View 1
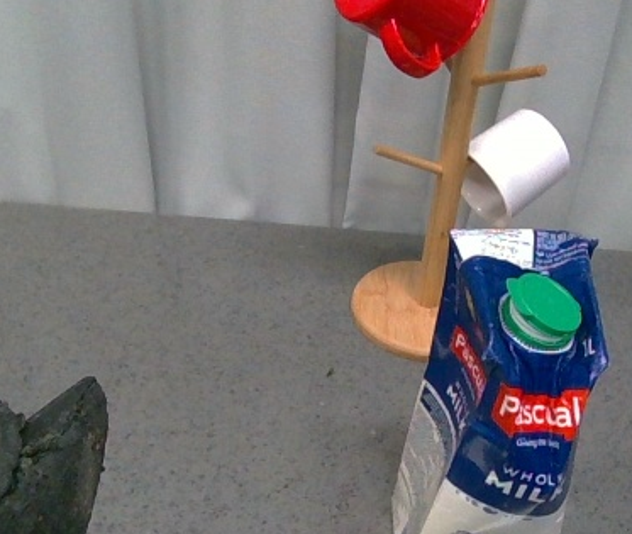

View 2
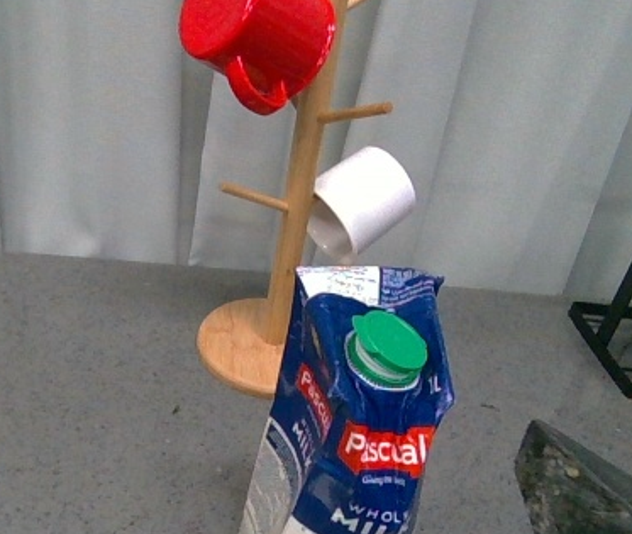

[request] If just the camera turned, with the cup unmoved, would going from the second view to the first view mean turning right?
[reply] no
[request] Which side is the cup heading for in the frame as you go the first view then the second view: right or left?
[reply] left
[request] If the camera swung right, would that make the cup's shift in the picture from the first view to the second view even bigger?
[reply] yes
